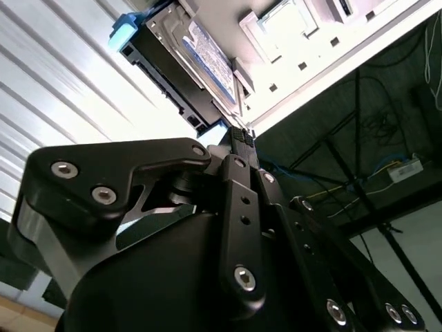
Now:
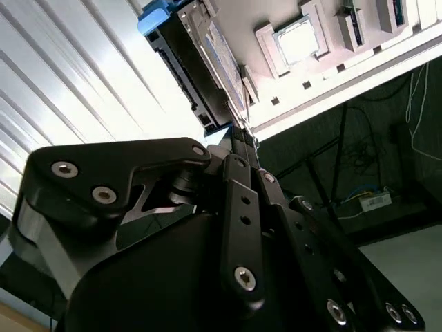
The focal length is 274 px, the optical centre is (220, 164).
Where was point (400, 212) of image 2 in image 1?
[434, 178]
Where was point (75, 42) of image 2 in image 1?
[70, 66]
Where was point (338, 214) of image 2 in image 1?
[366, 190]
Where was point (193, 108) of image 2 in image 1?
[181, 112]
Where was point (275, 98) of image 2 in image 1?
[273, 85]
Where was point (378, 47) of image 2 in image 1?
[371, 12]
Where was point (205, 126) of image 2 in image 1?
[196, 127]
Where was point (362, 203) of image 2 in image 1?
[392, 174]
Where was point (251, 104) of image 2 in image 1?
[247, 95]
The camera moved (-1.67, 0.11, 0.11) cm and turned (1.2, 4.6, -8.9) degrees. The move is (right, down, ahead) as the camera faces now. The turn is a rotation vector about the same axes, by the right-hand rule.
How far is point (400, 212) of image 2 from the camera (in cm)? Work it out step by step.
Match in image 1: (434, 178)
Lens distortion: small
Without the rotation = (434, 178) rotated by (-1.2, -4.6, 8.9) degrees = (396, 212)
Parallax in x = 396 - 400 = -4 px, too small to triangulate
Depth by eye ≈ 154.3 cm
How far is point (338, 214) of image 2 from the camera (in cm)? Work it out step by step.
Match in image 1: (366, 190)
Lens distortion: small
Without the rotation = (366, 190) rotated by (-1.2, -4.6, 8.9) degrees = (333, 215)
Parallax in x = 333 - 338 = -5 px, too small to triangulate
Depth by eye ≈ 155.8 cm
